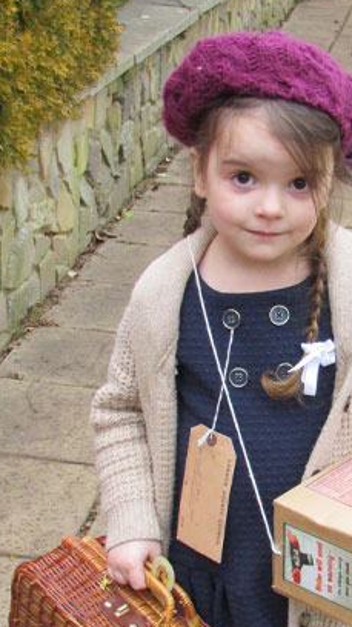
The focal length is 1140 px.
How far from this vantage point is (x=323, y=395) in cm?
171

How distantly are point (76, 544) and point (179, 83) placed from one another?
28.7 inches

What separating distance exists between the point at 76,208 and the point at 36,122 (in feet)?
2.44

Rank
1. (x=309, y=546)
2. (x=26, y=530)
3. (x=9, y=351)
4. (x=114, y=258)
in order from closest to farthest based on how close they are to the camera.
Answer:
1. (x=309, y=546)
2. (x=26, y=530)
3. (x=9, y=351)
4. (x=114, y=258)

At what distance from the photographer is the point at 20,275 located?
4.28 meters

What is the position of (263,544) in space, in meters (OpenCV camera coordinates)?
(0.13, 0.35, 1.72)

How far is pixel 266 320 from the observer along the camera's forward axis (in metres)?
1.71

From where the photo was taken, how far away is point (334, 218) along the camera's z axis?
5.85ft

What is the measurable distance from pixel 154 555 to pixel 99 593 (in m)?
0.10

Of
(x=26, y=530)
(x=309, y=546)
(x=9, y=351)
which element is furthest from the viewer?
(x=9, y=351)

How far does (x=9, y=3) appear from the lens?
11.8 ft

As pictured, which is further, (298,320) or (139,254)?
(139,254)

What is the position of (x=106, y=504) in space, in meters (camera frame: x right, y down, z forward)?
(-0.11, 0.30, 1.80)

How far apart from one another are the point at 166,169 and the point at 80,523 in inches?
137

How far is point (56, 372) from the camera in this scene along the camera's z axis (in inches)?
156

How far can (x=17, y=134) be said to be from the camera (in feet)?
12.6

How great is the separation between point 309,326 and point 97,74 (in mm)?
3335

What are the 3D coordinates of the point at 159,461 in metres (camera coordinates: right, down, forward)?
(-0.03, 0.23, 1.77)

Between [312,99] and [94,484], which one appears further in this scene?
[94,484]

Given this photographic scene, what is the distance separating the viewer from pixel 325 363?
5.48 feet

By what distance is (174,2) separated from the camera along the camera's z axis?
6.55 metres

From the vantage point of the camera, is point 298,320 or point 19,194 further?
point 19,194

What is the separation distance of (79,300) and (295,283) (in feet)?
9.46
